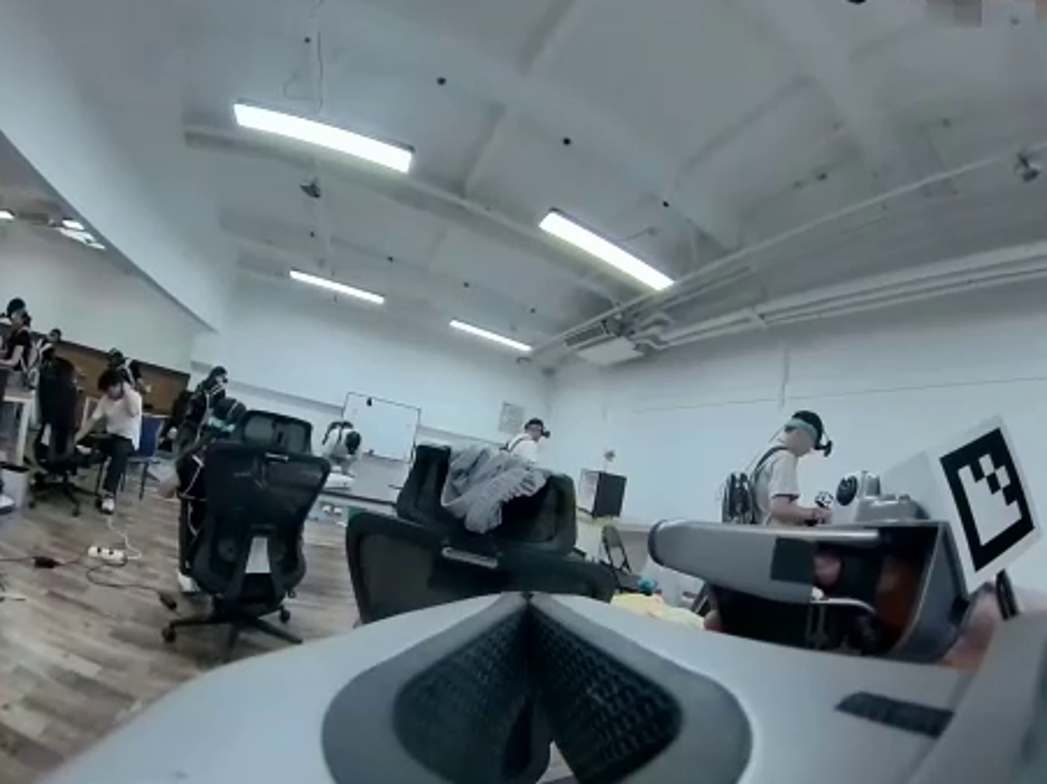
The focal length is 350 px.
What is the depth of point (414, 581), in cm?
60.8
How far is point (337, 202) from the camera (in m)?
3.325
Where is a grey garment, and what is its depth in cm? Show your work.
Position in the image: (486, 478)
Edges: (455, 513), (515, 454)
Size in pixels = √((515 − 455)² + (513 − 454)²) = 84 px
True size ≈ 12.1 cm
Depth = focal length × true size ÷ size in pixels = 350 × 12.1 ÷ 84 = 50.4 cm
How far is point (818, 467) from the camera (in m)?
2.420
